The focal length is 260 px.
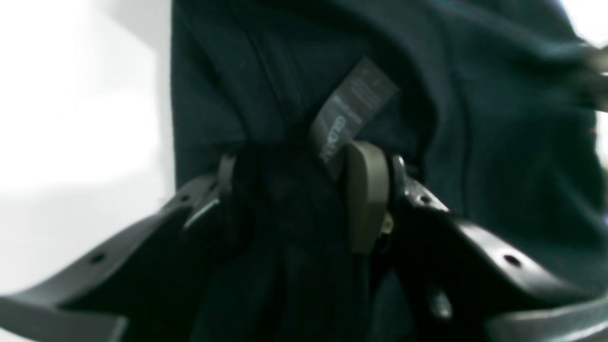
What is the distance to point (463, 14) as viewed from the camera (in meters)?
0.12

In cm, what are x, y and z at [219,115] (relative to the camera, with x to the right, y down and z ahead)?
(-3.6, -2.4, 10.4)

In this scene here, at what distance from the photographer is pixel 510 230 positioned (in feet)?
0.43

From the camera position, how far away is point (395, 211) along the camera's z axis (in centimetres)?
8.6

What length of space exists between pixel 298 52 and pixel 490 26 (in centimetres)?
9.6

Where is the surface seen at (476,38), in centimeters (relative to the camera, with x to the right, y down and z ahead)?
(8.0, -6.5, 12.3)

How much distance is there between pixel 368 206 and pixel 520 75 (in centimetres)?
11.7

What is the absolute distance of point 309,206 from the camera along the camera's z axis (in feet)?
0.35

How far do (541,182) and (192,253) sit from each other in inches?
6.54

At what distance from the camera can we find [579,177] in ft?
0.44

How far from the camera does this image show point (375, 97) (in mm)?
111

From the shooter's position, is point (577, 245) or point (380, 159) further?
point (577, 245)

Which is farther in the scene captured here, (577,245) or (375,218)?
(577,245)

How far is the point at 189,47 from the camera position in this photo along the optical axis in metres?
0.10

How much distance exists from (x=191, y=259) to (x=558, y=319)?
83mm

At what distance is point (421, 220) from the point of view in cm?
7.6
